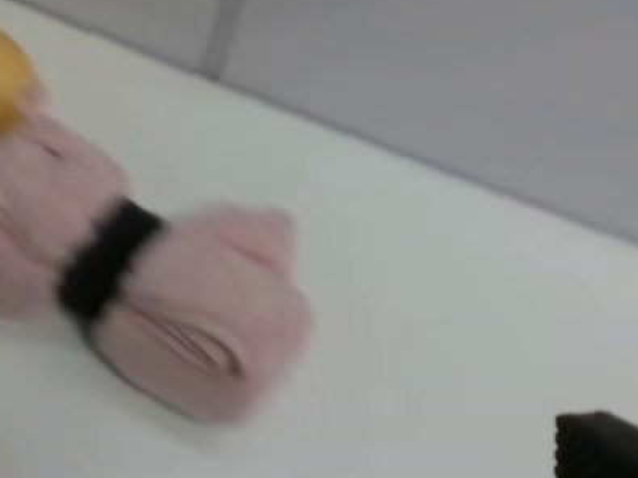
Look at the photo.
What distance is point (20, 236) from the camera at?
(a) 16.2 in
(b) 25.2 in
a
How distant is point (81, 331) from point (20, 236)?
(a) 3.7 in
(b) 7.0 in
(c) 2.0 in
c
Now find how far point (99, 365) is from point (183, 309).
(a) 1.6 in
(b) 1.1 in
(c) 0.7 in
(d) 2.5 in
d
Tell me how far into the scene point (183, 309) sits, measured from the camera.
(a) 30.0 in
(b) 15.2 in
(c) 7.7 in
b
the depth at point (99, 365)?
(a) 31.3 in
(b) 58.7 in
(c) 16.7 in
c
